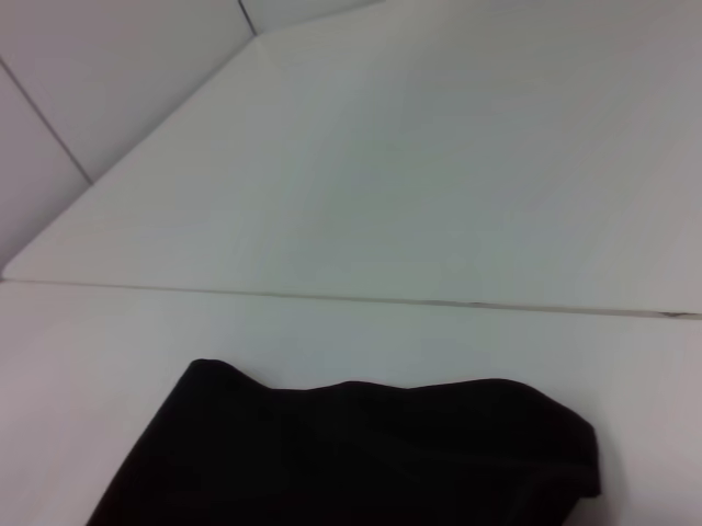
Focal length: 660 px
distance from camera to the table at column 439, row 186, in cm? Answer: 54.1 cm
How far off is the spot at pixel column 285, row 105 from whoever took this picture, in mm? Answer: 823 mm
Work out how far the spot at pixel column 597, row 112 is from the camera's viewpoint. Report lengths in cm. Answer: 53.5 cm
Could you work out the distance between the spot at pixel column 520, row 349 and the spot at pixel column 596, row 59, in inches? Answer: 13.7 in
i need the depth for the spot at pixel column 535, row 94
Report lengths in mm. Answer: 598 mm
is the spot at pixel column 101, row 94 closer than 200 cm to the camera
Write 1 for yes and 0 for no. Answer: 1
